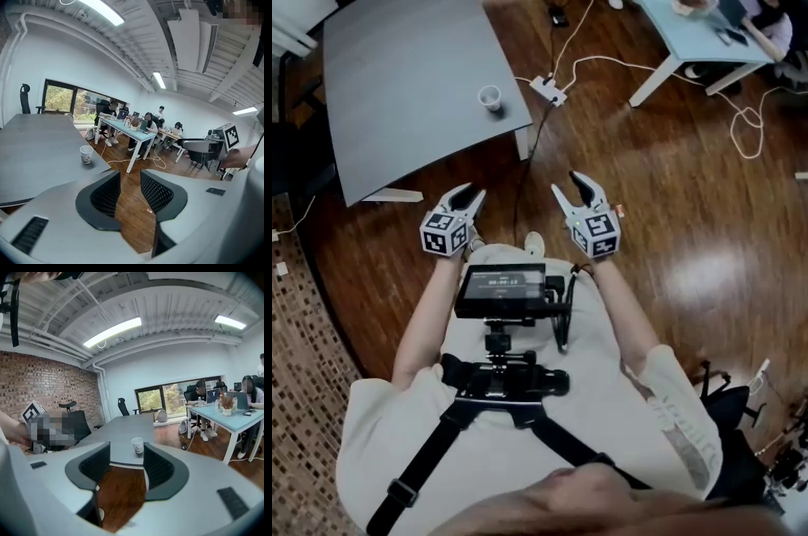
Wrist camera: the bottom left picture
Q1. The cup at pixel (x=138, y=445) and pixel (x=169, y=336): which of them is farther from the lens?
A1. pixel (x=169, y=336)

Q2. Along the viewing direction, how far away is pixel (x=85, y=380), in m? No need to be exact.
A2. 2.2

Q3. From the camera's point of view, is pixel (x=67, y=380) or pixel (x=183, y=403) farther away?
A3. pixel (x=183, y=403)

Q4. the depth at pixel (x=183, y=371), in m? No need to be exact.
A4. 2.2

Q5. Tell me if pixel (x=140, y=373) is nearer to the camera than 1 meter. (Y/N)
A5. N

